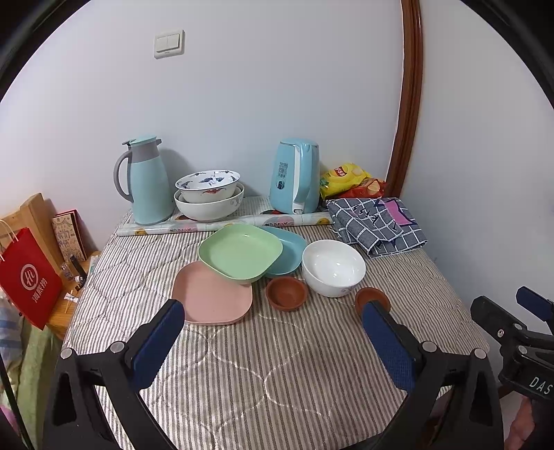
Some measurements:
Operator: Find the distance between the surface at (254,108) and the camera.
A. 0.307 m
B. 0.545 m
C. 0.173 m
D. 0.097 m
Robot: B
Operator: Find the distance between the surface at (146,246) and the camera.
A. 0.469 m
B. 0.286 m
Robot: A
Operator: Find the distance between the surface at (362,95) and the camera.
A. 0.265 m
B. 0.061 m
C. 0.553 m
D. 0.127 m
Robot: C
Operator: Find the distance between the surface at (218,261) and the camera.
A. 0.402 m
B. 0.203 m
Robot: A
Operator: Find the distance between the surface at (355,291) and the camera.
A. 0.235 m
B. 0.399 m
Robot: B
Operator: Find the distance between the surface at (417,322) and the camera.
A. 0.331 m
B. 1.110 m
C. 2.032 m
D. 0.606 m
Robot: A
